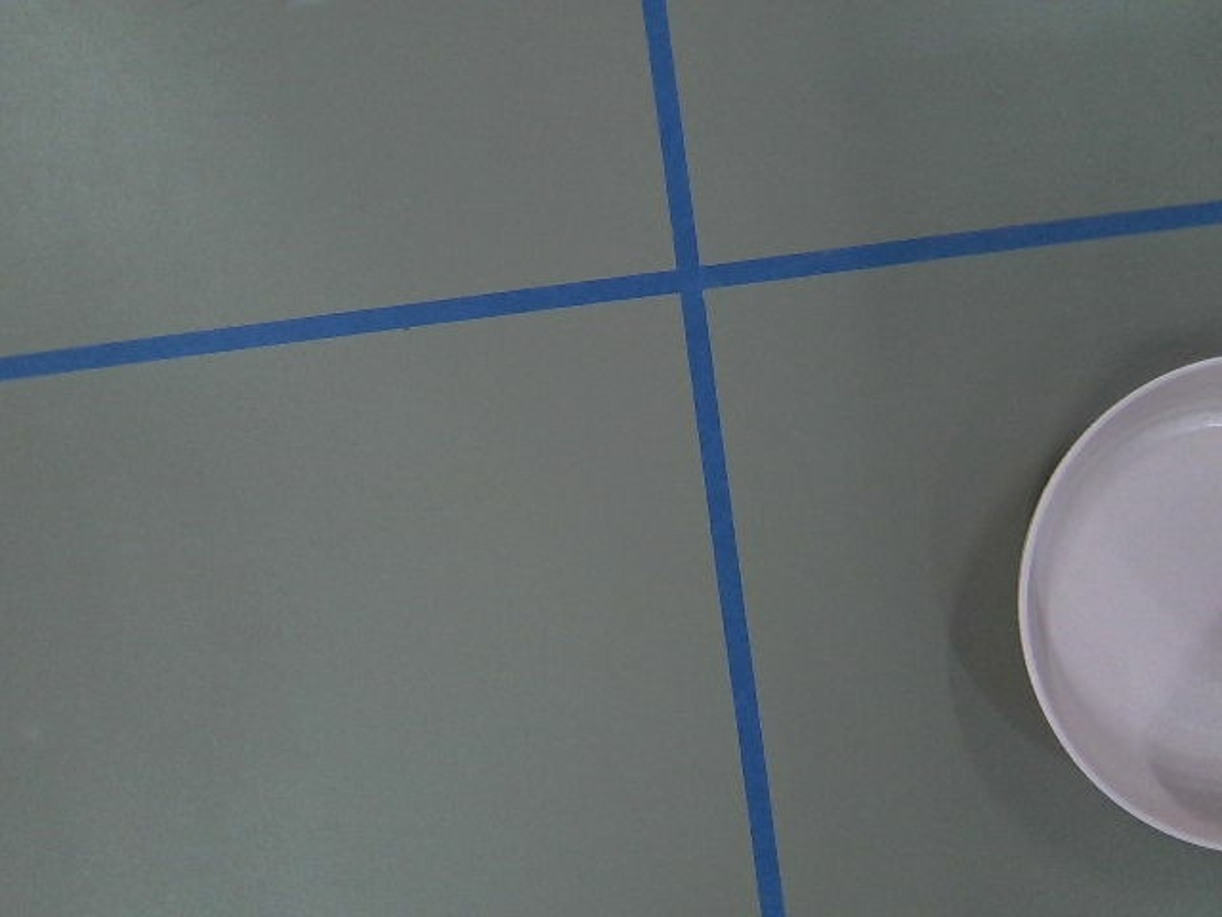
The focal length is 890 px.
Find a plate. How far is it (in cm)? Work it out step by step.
Position in the image: (1127, 614)
Opposite edges: (1119, 402), (1119, 805)
Apparent size = 805 − 402 = 403 px
Actual size ≈ 16.1 cm
Depth = focal length × actual size ÷ apparent size = 890 × 16.1 ÷ 403 = 35.6 cm
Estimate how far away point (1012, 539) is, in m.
0.382
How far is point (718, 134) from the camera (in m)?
0.385
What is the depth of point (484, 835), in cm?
38.4
